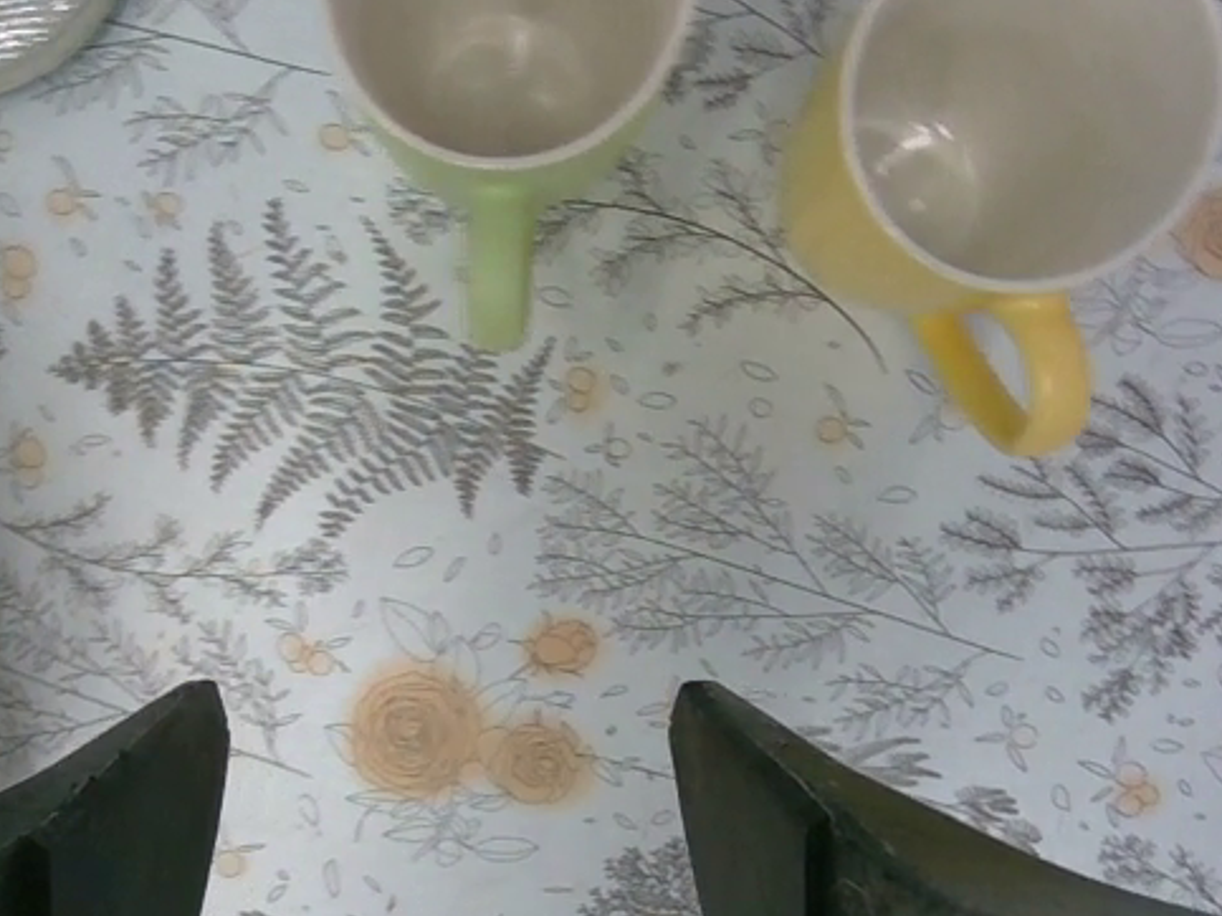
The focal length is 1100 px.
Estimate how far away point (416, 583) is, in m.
0.351
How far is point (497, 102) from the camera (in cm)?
32.7
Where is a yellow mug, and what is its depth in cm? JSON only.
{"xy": [1025, 117], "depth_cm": 29.6}
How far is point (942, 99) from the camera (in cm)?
31.8
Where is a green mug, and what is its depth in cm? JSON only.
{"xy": [509, 51], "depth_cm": 32.8}
